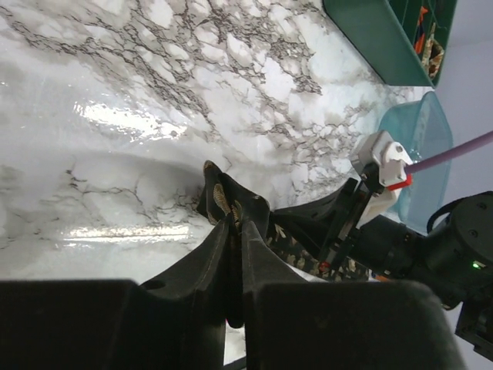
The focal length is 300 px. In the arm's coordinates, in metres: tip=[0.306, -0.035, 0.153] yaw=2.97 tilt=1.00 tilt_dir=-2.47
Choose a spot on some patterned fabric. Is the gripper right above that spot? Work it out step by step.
Patterned fabric: at (225, 196)
Spot straight below the gripper: (117, 189)
Offset right in the picture: about 0.003 m
Offset up in the picture: about 0.013 m, after correcting for the viewing angle (in raw pixels, the point is below the landing spot)
Picture right, in the arm's axes = (cos(yaw), sin(yaw)) = (cos(2.97), sin(2.97)) = (-0.985, 0.171)
Picture up, in the arm's axes = (-sin(yaw), cos(yaw)) = (-0.171, -0.985)
Move = offset right * picture right + offset up * picture up = 0.003 * (-0.985, 0.171) + 0.013 * (-0.171, -0.985) = (-0.005, -0.012) m
New position = tip + move = (0.306, -0.035) + (-0.005, -0.012) = (0.301, -0.047) m
Length of the move = sqrt((-0.005)^2 + (-0.012)^2) = 0.013 m
Lined up (within 0.02 m)? 0.013 < 0.02, so yes
